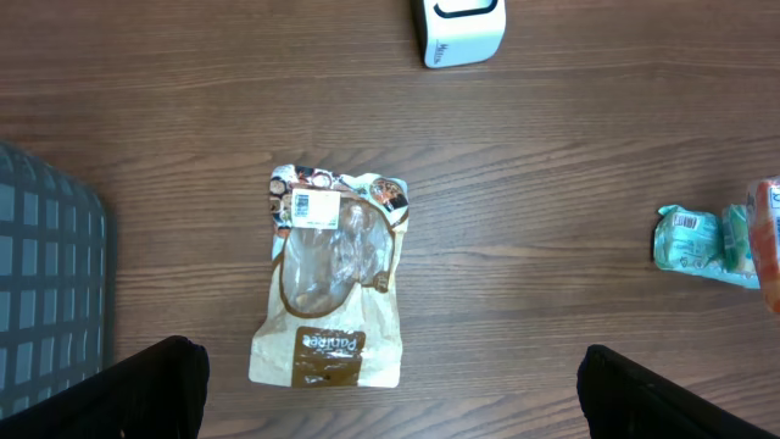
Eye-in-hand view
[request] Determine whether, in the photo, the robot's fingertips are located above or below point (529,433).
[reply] Above.
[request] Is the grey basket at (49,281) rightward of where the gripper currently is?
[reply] No.
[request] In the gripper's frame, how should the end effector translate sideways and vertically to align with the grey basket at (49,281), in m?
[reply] Left by 0.266m, then down by 0.103m.
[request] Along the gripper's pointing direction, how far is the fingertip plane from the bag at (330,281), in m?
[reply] 0.279m.
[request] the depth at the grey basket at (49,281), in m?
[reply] 0.303m.
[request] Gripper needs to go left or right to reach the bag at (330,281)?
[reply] Left.
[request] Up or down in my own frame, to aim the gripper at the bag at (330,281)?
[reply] Down.
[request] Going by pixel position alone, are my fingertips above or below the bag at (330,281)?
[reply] Below.
